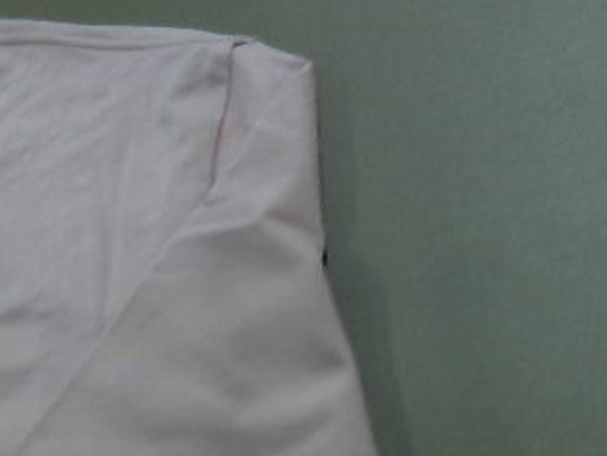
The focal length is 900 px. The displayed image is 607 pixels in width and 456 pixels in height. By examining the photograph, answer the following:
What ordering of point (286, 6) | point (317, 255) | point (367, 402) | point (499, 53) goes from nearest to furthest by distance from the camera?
point (367, 402), point (317, 255), point (499, 53), point (286, 6)

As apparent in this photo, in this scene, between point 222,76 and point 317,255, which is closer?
point 317,255

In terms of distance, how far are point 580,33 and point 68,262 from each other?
193 mm

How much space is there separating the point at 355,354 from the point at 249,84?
114 mm

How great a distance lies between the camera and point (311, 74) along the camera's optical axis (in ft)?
1.080

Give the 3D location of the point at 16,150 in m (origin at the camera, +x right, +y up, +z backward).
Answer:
(-0.109, 0.029, -0.360)

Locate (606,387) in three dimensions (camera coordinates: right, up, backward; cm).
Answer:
(8.5, -4.4, -24.3)

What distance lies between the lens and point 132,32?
1.212 ft

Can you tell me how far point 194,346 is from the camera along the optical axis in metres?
0.287

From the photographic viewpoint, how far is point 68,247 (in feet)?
1.076

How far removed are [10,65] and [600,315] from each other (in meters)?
0.257

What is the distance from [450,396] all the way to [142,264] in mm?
119

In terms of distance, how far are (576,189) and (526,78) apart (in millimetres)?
46

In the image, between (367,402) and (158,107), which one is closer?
(367,402)

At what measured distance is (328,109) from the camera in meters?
0.322

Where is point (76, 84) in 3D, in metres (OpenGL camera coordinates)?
(-0.087, 0.055, -0.366)

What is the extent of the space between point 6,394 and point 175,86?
0.127 meters

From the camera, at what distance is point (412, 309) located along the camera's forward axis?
0.274 m

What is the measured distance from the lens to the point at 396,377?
10.45 inches

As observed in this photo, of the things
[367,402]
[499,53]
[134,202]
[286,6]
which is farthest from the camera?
[286,6]

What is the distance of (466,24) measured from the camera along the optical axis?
318mm

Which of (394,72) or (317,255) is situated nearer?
(317,255)

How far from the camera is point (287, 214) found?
297 millimetres
